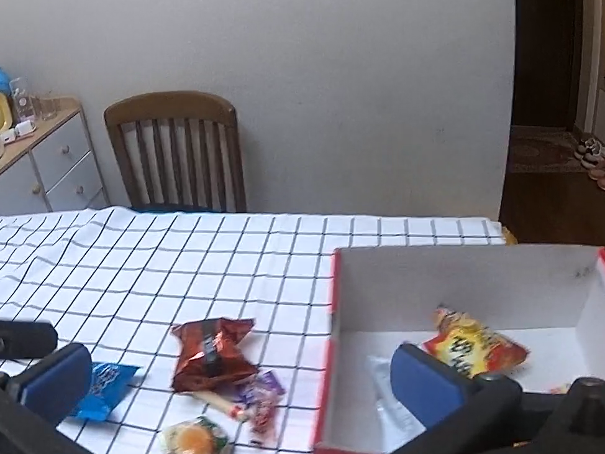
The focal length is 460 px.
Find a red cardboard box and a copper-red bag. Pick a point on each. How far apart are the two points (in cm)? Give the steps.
Red cardboard box: at (564, 303), depth ~ 39.2 cm
Copper-red bag: at (209, 359), depth ~ 40.4 cm
Gap in the image plane ~ 36.4 cm
Depth gap = 40.4 - 39.2 = 1.2 cm
Distance = sqrt(gap in the image plane**2 + depth gap**2) = sqrt(36.4**2 + 1.2**2) = 36.4 cm
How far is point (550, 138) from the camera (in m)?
2.391
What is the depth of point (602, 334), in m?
0.336
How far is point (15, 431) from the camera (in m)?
0.065
